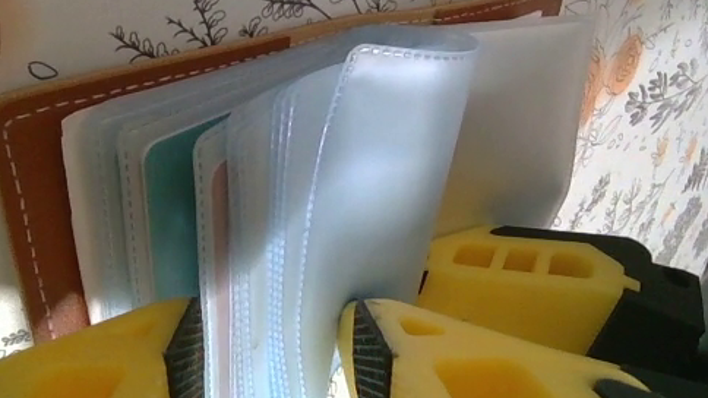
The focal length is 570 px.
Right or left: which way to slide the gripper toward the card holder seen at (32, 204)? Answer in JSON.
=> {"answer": "left"}
